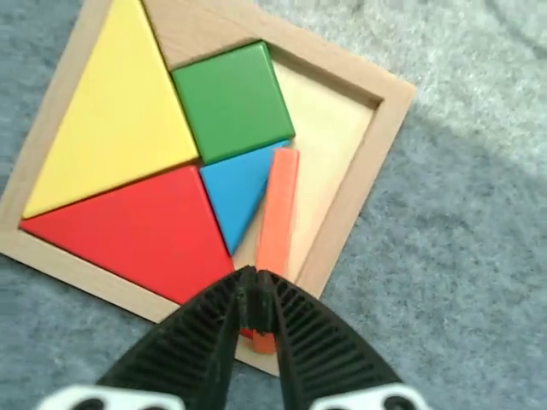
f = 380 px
For my lab report, what is the width of the green square? Reply in plain English.
To fit around the green square, the fingers should spread 3.4 centimetres.
